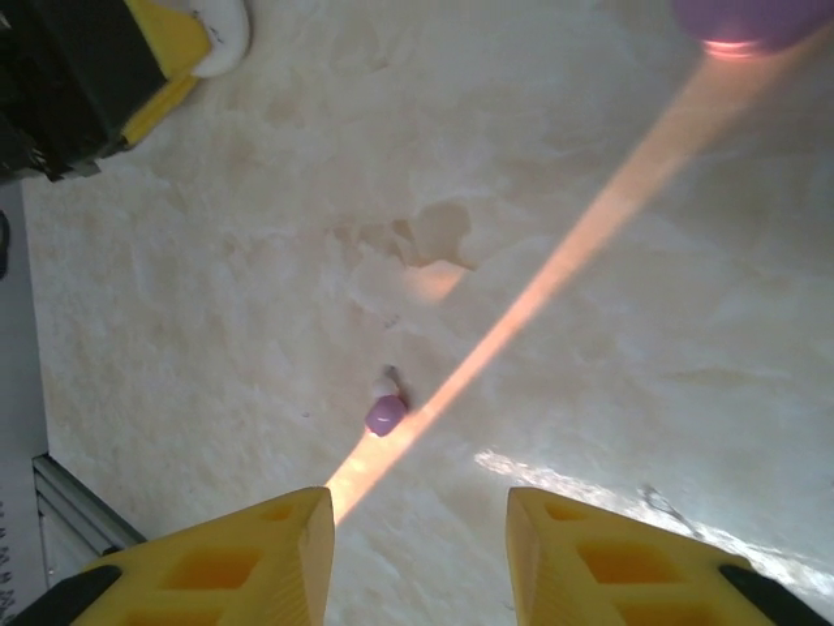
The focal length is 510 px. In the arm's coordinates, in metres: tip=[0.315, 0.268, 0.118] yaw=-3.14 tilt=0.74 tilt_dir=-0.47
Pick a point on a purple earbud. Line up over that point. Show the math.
Purple earbud: at (386, 414)
Spot straight below the gripper: (614, 386)
Error right in the image ≈ -0.095 m
Error up in the image ≈ -0.026 m
Image right, in the arm's axes = (cos(yaw), sin(yaw)) = (cos(-3.14), sin(-3.14)) = (-1.000, -0.002)
Image up, in the arm's axes = (-sin(yaw), cos(yaw)) = (0.002, -1.000)
Move = error right · image right + error up · image up = -0.095 · (-1.000, -0.002) + (-0.026) · (0.002, -1.000) = (0.095, 0.026) m
Target = tip + move = (0.315, 0.268) + (0.095, 0.026) = (0.410, 0.294) m
Length of the move = √(0.095² + 0.026²) = 0.098 m
Lined up already (within 0.02 m)? 0.098 ≥ 0.02, so no
